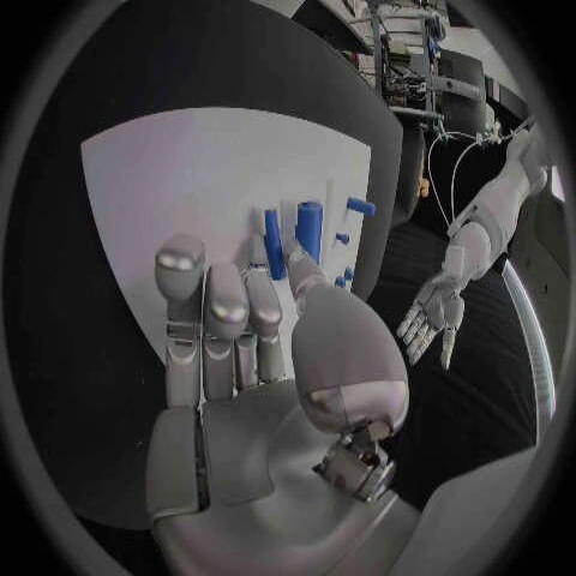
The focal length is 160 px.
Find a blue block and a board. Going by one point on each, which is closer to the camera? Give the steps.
Blue block: at (311, 227), depth ≈ 14.9 cm
Board: at (156, 179), depth ≈ 7.6 cm
Depths: 7.6 < 14.9
Closer to the camera: board
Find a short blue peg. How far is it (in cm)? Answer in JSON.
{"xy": [273, 239], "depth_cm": 14.1}
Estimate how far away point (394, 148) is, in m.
0.368
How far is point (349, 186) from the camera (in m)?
0.228
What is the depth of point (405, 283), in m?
1.245
